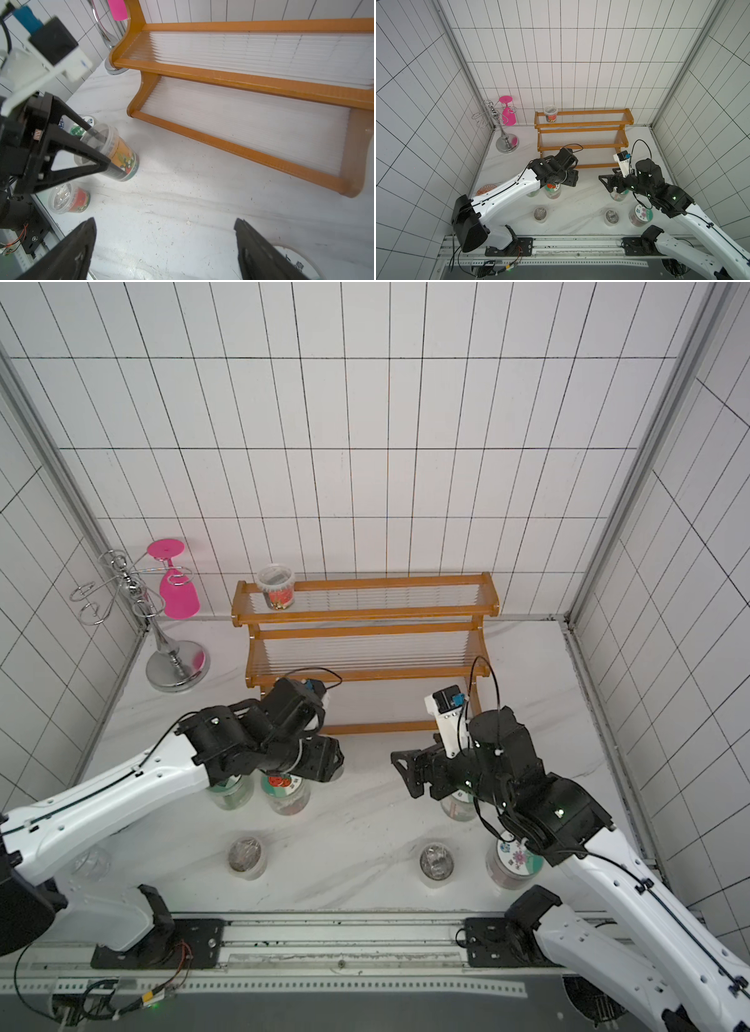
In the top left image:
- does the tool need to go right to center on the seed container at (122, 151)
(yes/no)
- no
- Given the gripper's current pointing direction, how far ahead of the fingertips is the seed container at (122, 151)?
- 21.6 cm
